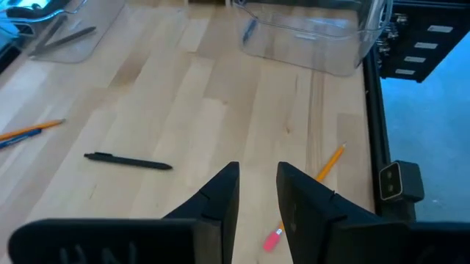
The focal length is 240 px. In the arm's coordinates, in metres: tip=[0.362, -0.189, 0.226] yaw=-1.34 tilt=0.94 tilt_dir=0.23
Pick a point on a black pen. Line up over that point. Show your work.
Black pen: at (98, 156)
Where the gripper would land: (246, 249)
Error right in the image ≈ -0.231 m
Error up in the image ≈ 0.132 m
Image right, in the arm's axes = (cos(yaw), sin(yaw)) = (cos(-1.34), sin(-1.34)) = (0.229, -0.973)
Image up, in the arm's axes = (-sin(yaw), cos(yaw)) = (0.973, 0.229)
Move = error right × image right + error up × image up = -0.231 × (0.229, -0.973) + 0.132 × (0.973, 0.229) = (0.076, 0.255) m
Target = tip + move = (0.362, -0.189) + (0.076, 0.255) = (0.438, 0.066) m
Length of the move = √(0.076² + 0.255²) = 0.266 m
Lined up before moving (within 0.02 m)? 0.266 ≥ 0.02, so no
